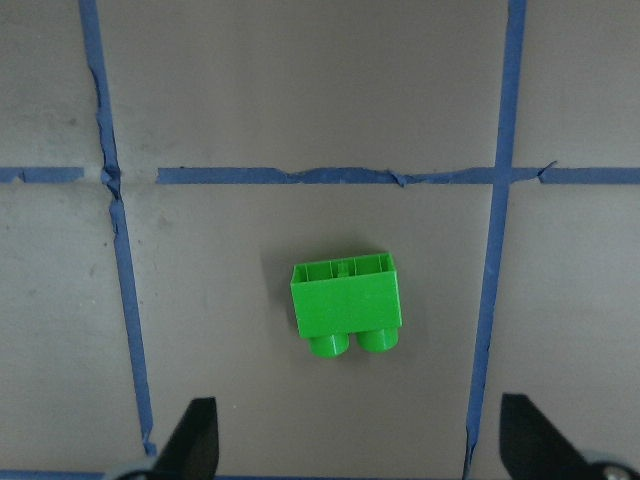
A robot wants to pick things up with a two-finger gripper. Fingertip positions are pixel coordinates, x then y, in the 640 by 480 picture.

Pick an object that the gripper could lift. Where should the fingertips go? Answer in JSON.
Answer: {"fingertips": [[283, 307], [413, 292]]}

